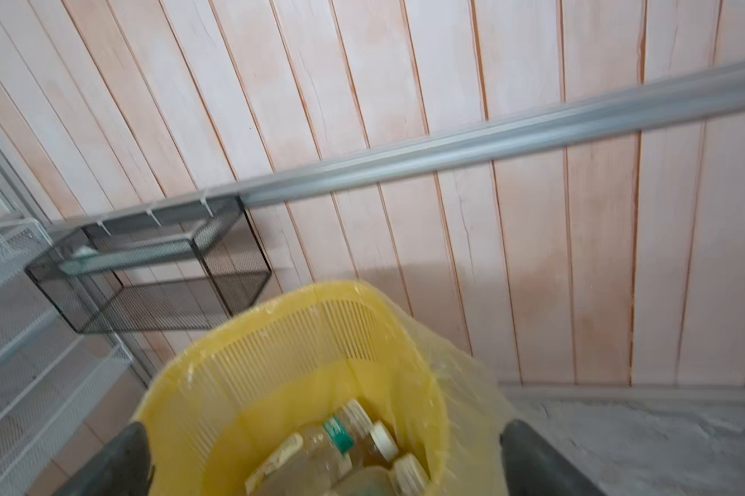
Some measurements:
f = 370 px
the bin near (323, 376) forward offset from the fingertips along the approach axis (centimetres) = 26.3
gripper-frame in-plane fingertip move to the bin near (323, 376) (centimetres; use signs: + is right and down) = (0.3, 26.1)
